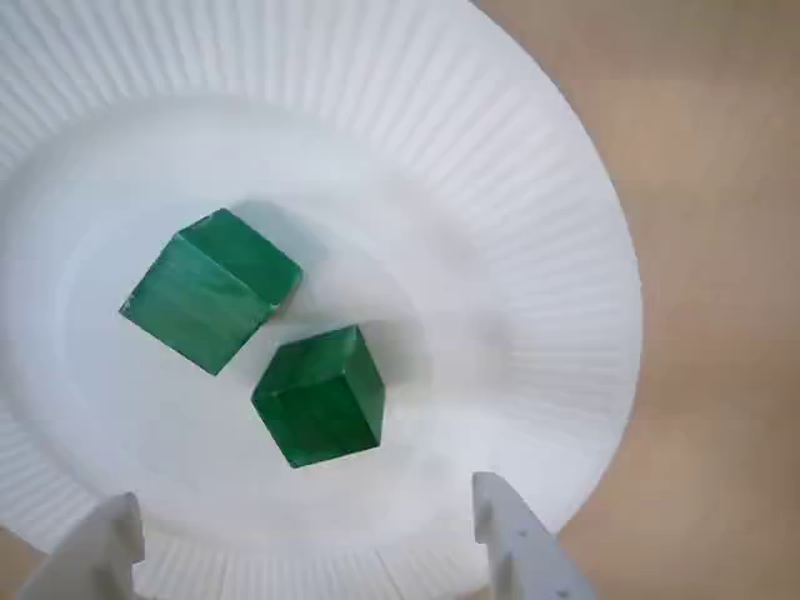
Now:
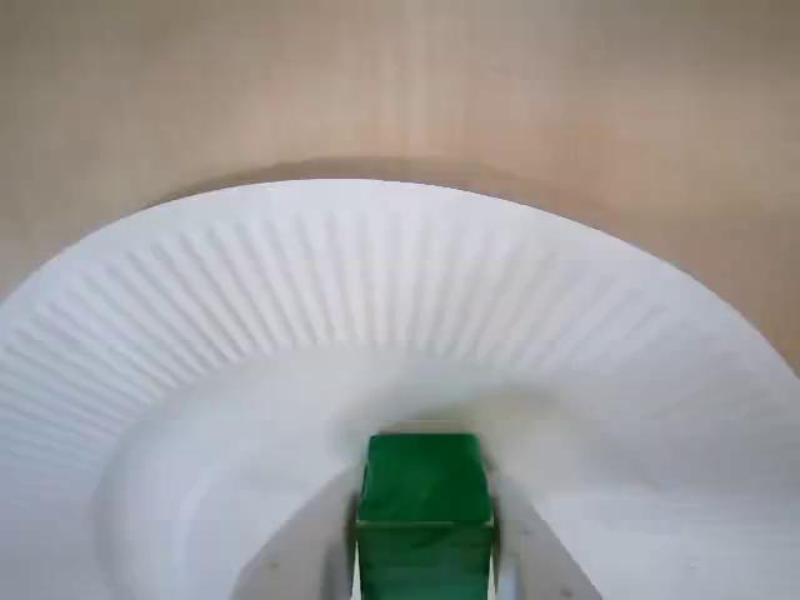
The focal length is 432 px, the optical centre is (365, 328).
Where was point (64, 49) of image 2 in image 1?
out of view
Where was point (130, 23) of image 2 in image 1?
out of view
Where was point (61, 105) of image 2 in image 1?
out of view
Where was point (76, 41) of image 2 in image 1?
out of view
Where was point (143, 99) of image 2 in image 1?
out of view
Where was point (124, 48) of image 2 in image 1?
out of view
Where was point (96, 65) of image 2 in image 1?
out of view
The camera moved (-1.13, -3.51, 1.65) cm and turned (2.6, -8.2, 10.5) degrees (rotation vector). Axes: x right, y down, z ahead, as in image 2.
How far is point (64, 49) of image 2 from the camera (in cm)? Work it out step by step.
Match in image 1: out of view, so can't triangulate
Depth by eye ≈ 8.8 cm
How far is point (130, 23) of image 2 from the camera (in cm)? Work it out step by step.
Match in image 1: out of view, so can't triangulate
Depth by eye ≈ 8.6 cm
